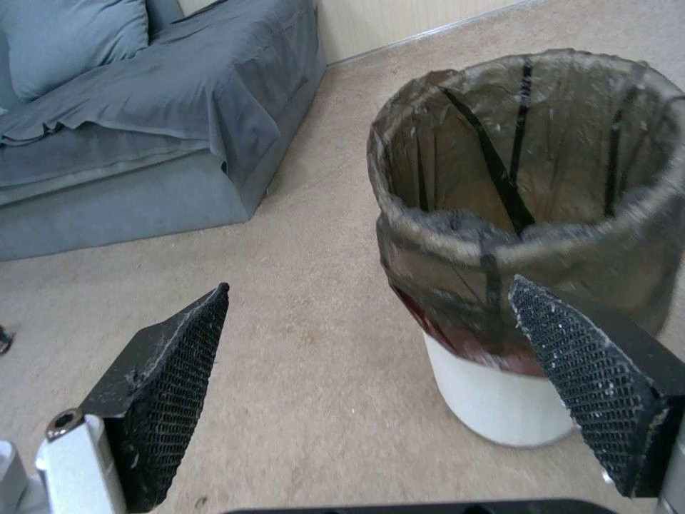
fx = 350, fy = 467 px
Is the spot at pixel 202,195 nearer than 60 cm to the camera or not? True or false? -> False
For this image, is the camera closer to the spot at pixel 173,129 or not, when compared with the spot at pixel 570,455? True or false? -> False
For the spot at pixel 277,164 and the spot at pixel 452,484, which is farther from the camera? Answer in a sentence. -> Of the two, the spot at pixel 277,164 and the spot at pixel 452,484, the farther is the spot at pixel 277,164.
